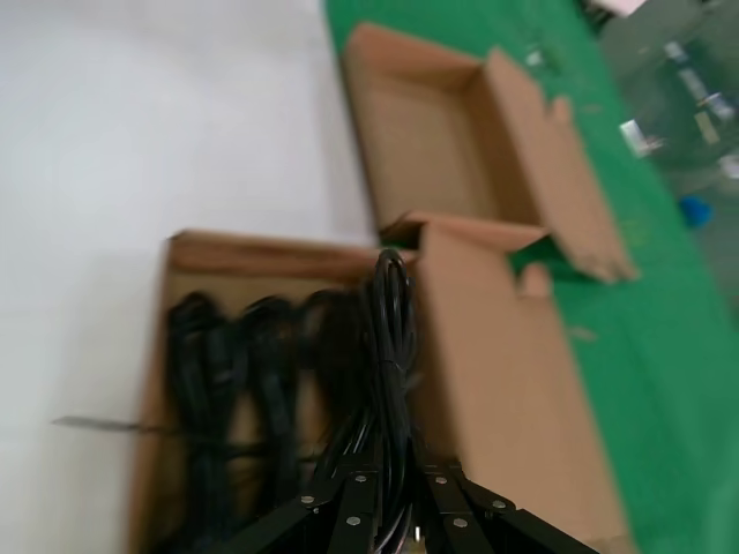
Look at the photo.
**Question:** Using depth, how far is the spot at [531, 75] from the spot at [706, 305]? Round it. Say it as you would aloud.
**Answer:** Forty-three centimetres

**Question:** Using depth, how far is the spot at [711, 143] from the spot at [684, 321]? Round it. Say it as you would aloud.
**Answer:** Three hundred twenty-one centimetres

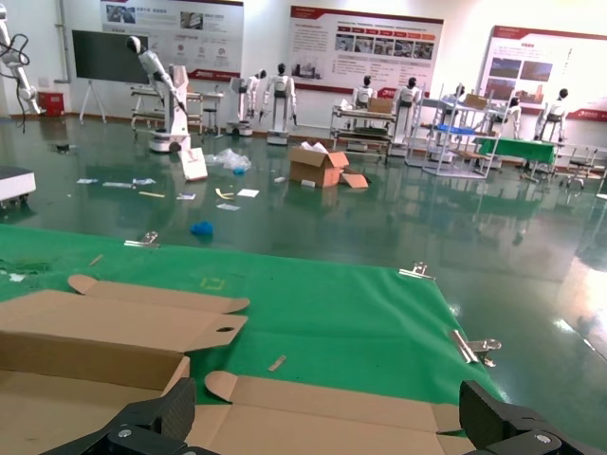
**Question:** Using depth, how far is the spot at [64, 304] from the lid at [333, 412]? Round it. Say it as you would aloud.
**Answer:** Forty-one centimetres

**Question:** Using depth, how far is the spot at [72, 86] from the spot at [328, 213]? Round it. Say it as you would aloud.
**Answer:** Five hundred forty-eight centimetres

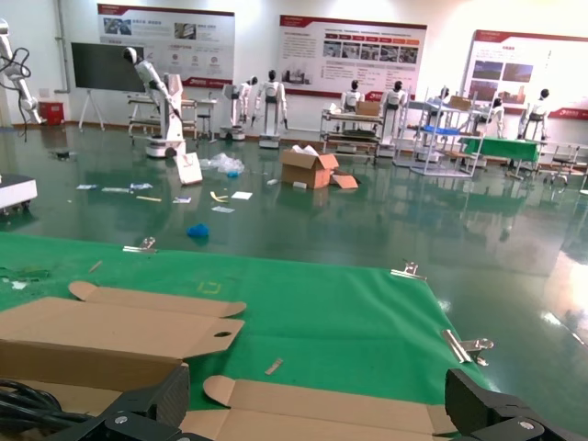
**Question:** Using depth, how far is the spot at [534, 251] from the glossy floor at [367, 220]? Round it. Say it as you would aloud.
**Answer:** One hundred forty-five centimetres

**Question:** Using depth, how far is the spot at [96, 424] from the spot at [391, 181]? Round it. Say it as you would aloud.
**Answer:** Five hundred six centimetres

